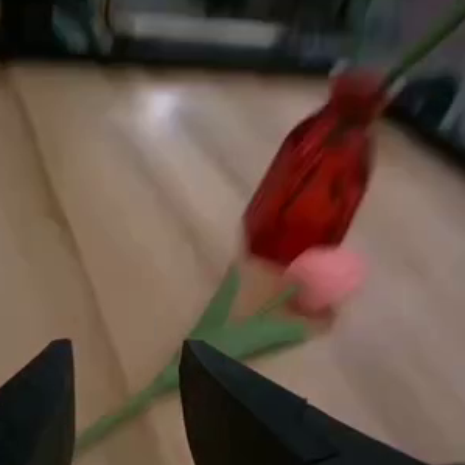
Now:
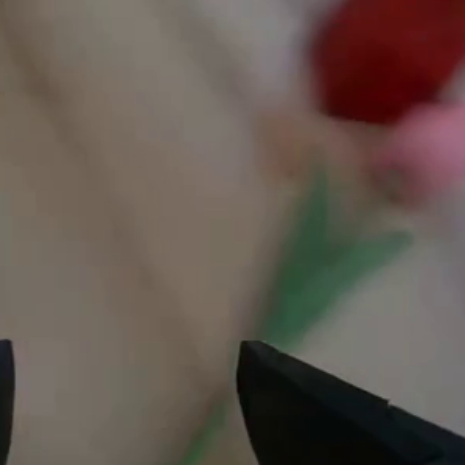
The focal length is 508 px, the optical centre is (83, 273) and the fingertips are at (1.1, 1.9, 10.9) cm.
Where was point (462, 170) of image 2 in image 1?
[337, 288]
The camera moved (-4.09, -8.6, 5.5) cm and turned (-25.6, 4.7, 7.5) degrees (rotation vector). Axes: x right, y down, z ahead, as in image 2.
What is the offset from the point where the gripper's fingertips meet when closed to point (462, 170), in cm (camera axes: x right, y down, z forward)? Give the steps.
Same point in image 1: (337, 288)
Lens distortion: small
Corrected for the turn = (337, 288) rotated by (25.6, -4.7, -7.5) degrees = (294, 18)
Shift in x = 294 - 462 = -168 px
Pixels from centre = 294 - 83 = 211 px
Depth = (focal length * move right - pixels from centre * move ahead) / shift = (508 * (-4.09) - 211 * 5.5) / (-168) = (-2077.72 - 1160.5) / (-168) = -3238.22 / (-168) = 19.3 cm
Right of the camera: about 14.6 cm
Down from the camera: about -4.0 cm
From the fingertips = (right, down, depth) - fingertips = (14.6, -4.0, 19.3) - (1.1, 1.9, 10.9) = (13.5, -5.9, 8.4) cm
Between the fingers? no
